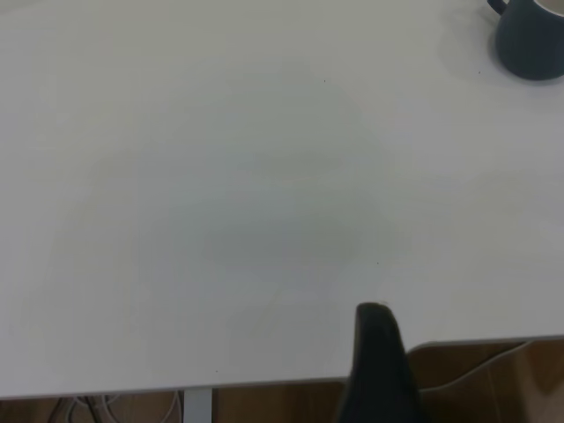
Give the depth of the spot at pixel [536, 264] relative to the camera. roughly 48.8 cm
Which is the more distant of the spot at pixel [114, 378] and the spot at pixel [193, 81]? the spot at pixel [193, 81]
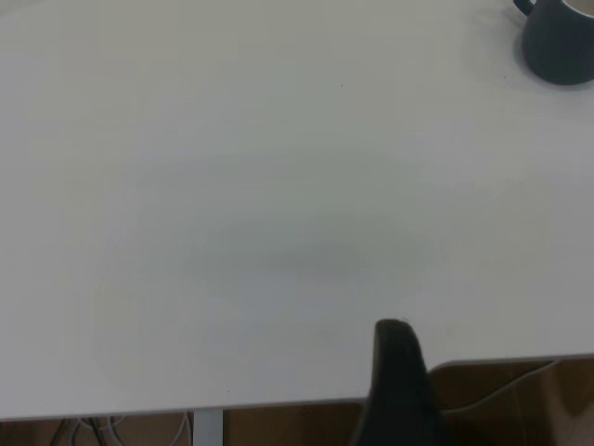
Give the depth of the spot at pixel [181, 326] relative to the camera. roughly 47.7 cm
Which is the more distant of the spot at pixel [277, 377] and the spot at pixel [36, 165]? the spot at pixel [36, 165]
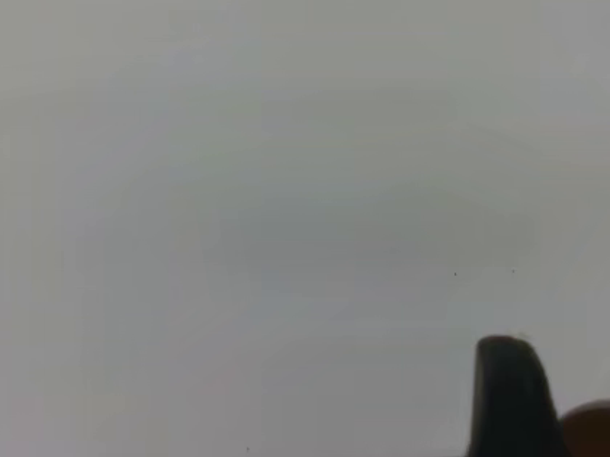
Give the depth of the spot at pixel [311, 428] relative to the camera. roughly 46.3 cm
Which is the more distant of the spot at pixel [375, 427] and the spot at pixel [214, 21]? the spot at pixel [214, 21]
